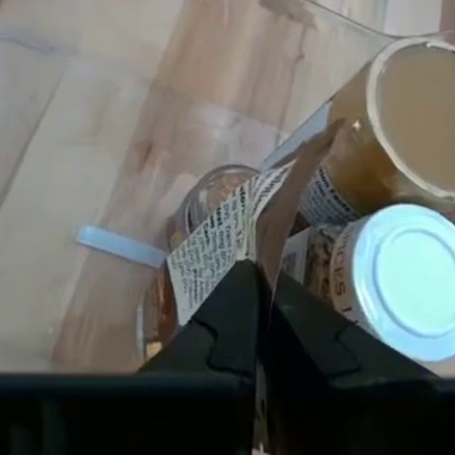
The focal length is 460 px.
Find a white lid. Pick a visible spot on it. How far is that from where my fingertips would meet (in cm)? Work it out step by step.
Where the fingertips would meet: pixel (259, 281), depth ≈ 10.9 cm
White lid: pixel (414, 274), depth ≈ 12.9 cm
Ahead = object depth - fingertip depth = 12.9 - 10.9 = 2.0 cm
Right of the fingertips ≈ 4.6 cm
Down from the fingertips ≈ 0.2 cm
Total distance = √(ahead² + right² + down²) = √(2.0² + 4.6² + 0.2²) = 5.0 cm
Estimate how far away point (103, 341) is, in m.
0.20
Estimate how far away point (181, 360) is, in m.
0.06
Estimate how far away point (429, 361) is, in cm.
12.3
